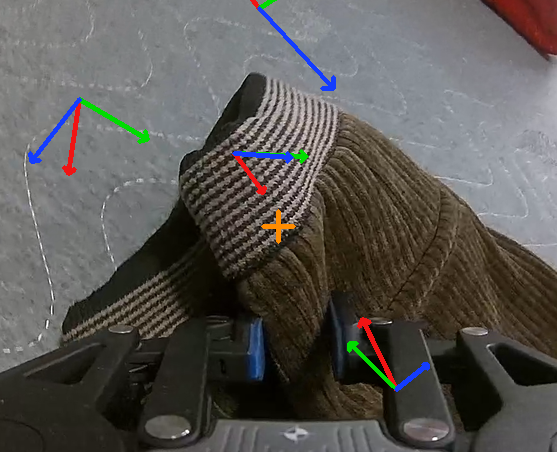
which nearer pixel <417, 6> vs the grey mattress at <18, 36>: the grey mattress at <18, 36>
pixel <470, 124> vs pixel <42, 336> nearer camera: pixel <42, 336>
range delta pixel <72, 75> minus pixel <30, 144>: 3.2 cm
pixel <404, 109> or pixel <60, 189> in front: pixel <60, 189>
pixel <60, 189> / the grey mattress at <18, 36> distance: 11.9 cm
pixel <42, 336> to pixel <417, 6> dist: 58.4 cm
